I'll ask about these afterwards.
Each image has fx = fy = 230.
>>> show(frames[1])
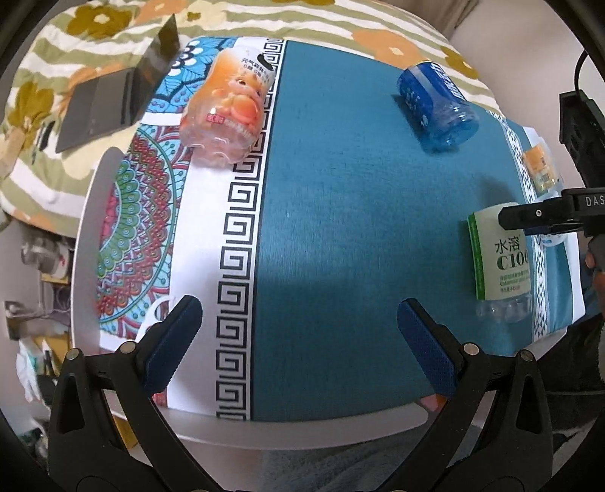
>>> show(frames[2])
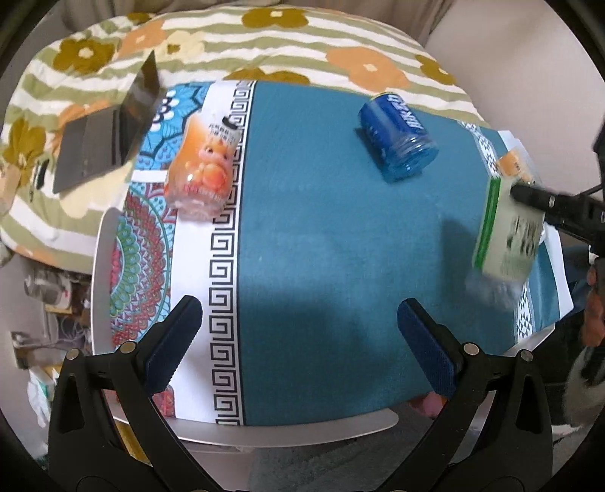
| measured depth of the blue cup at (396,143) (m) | 0.215 |
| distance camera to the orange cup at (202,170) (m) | 0.163 |
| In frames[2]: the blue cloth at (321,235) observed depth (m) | 0.224 |
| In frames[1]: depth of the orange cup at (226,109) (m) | 0.124 |
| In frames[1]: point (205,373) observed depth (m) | 0.136 |
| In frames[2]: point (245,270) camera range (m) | 0.203 |
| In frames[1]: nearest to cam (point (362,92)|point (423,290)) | point (423,290) |
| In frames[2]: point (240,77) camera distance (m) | 0.522 |
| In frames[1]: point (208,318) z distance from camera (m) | 0.149 |
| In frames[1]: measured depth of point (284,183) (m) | 0.181 |
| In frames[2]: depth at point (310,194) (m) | 0.235 |
